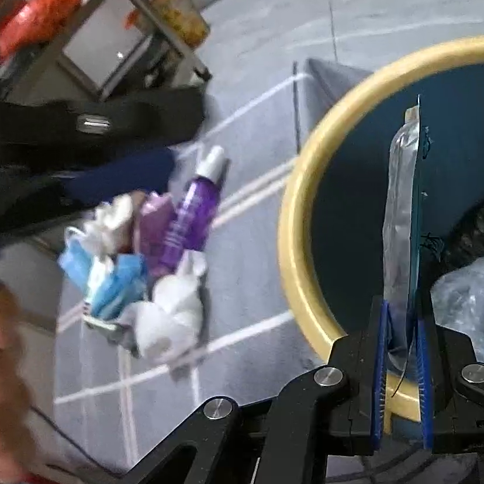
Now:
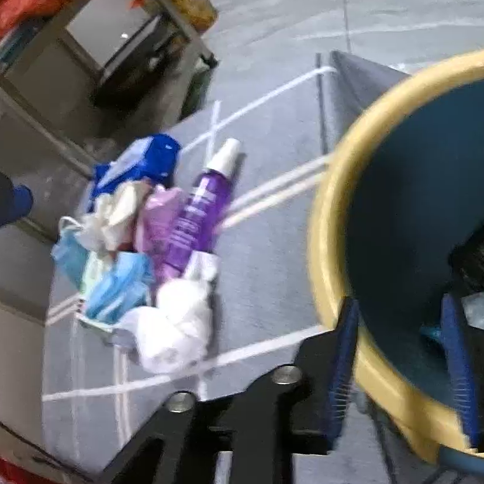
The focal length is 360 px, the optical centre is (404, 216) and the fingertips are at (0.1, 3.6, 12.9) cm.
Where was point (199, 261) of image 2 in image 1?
[189, 259]
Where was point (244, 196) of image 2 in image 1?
[229, 198]
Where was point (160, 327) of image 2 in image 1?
[156, 319]
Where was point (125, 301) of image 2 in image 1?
[125, 298]
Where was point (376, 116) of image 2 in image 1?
[338, 115]
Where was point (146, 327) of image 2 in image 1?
[143, 320]
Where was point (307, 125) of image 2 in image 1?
[284, 129]
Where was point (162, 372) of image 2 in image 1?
[159, 361]
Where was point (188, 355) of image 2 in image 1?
[180, 343]
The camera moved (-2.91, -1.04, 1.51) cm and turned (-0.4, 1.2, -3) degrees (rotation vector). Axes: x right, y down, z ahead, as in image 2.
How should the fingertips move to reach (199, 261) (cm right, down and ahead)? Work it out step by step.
In image 1: (189, 259)
Lens distortion: too large to triangulate
Depth by eye ≈ 25.0 cm
Right of the camera ≈ -16.2 cm
Down from the camera ≈ 3.6 cm
From the fingertips = (right, down, depth) - fingertips = (-16.2, 3.6, 25.0) - (0.1, 3.6, 12.9) = (-16.3, 0.0, 12.1) cm
Between the fingers? no
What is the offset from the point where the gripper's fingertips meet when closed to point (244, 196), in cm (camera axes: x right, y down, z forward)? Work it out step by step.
In image 1: (229, 198)
Lens distortion: too large to triangulate
Depth by eye ≈ 28.3 cm
Right of the camera ≈ -13.5 cm
Down from the camera ≈ -1.7 cm
From the fingertips = (right, down, depth) - fingertips = (-13.5, -1.7, 28.3) - (0.1, 3.6, 12.9) = (-13.6, -5.3, 15.4) cm
Between the fingers? no
